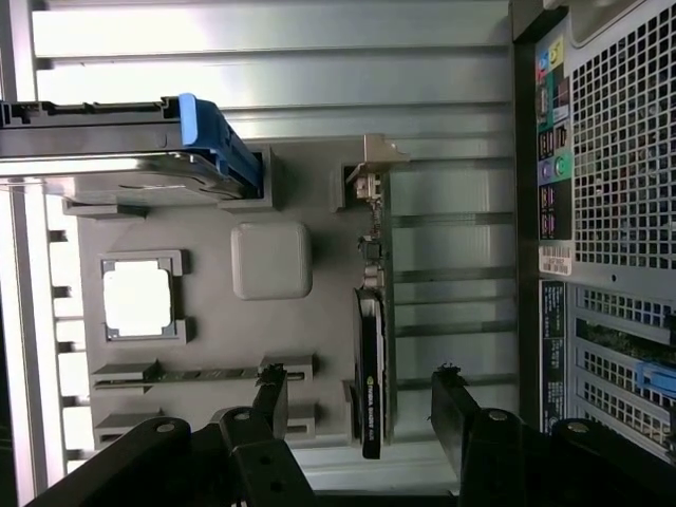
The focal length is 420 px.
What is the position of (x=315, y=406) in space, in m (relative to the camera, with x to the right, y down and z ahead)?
(-0.015, 0.106, 0.298)

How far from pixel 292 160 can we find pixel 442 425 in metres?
0.211

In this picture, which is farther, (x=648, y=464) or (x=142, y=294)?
(x=142, y=294)

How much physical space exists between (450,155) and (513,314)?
0.124 m

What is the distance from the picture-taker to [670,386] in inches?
6.81

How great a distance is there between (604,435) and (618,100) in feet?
0.595

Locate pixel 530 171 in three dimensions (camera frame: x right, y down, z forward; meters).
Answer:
(0.132, -0.059, 0.282)

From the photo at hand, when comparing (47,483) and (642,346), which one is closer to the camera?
(642,346)

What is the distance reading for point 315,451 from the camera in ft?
1.004

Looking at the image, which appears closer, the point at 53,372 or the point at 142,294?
the point at 142,294

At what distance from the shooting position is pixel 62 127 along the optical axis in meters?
0.139

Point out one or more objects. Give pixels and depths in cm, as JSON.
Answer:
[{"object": "square chip", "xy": [137, 298], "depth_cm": 27.5}, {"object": "holder", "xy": [317, 316], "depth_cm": 29.6}, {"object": "graphics card", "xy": [375, 349], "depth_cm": 21.8}, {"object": "blue-edged carrier", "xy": [211, 137], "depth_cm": 14.0}, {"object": "memory stick", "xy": [202, 373], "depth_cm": 28.3}]

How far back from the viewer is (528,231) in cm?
28.4

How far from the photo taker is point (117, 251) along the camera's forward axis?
28.0 cm

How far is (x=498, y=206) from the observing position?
0.977 ft

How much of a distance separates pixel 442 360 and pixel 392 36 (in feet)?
0.770

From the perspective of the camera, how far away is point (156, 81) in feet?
0.952

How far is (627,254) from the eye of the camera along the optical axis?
0.661 ft
